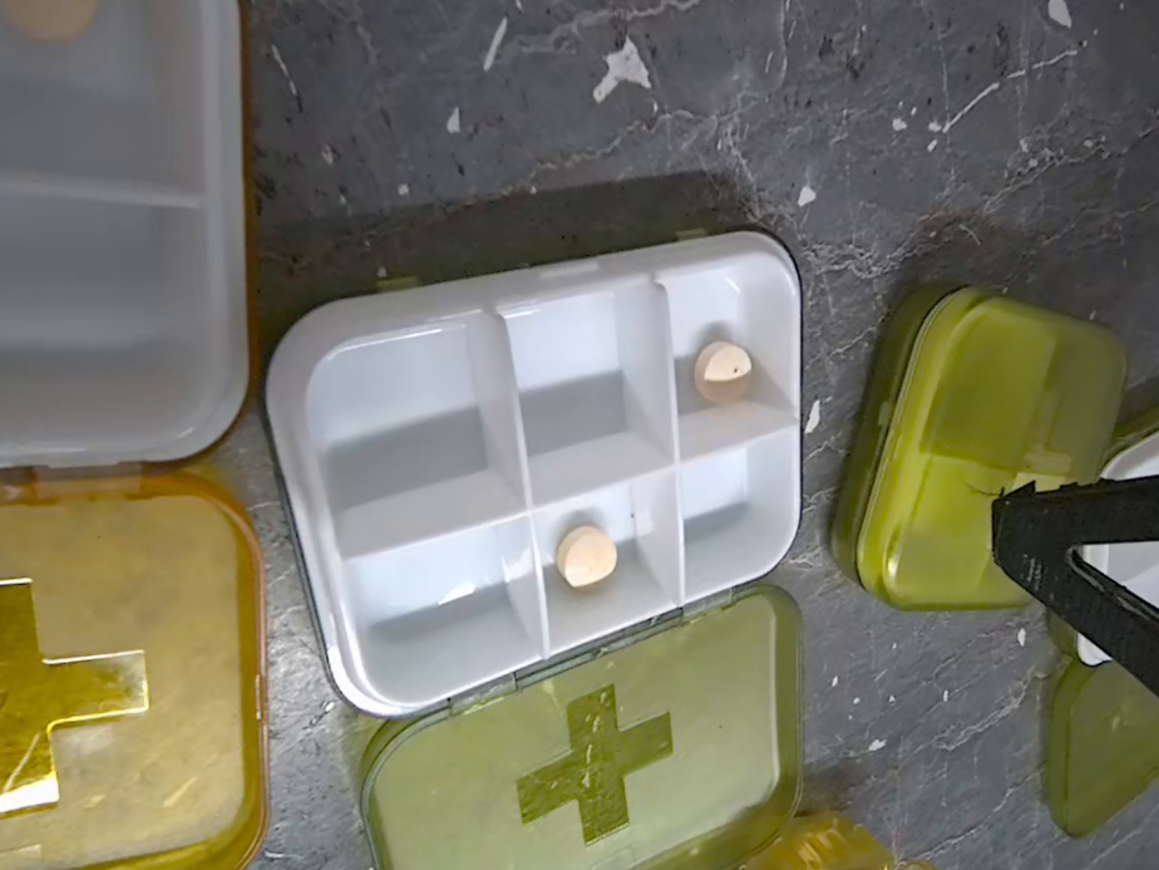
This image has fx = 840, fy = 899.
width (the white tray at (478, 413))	89 mm
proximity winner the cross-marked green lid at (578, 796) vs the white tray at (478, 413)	the white tray
